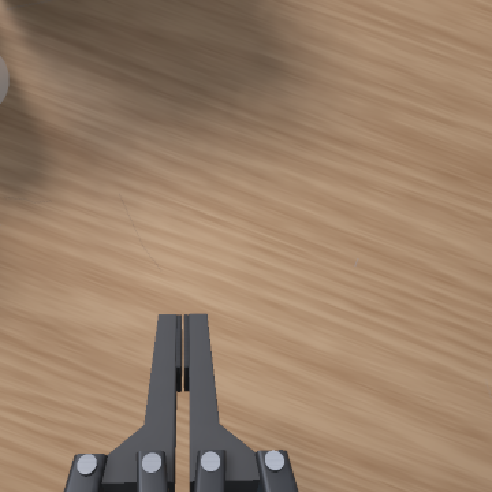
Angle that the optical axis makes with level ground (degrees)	85 deg
